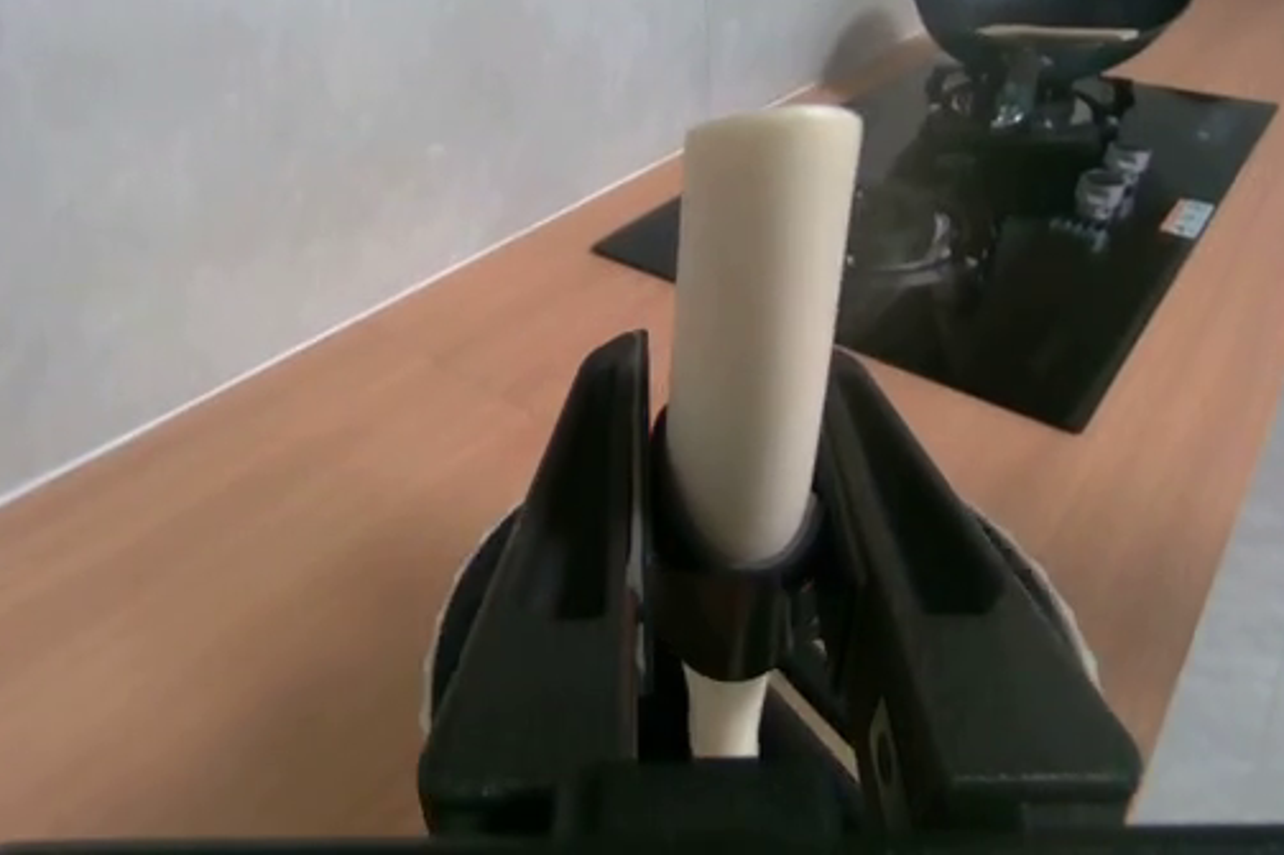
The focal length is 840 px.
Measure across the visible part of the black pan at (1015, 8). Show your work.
Actual span ~ 26.4 cm
Endpoints: (917, 8), (1185, 8)
Span in pixels = 1185 - 917 = 268 px
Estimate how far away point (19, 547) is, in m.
0.483
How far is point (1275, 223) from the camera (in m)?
0.673
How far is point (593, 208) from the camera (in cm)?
83.8
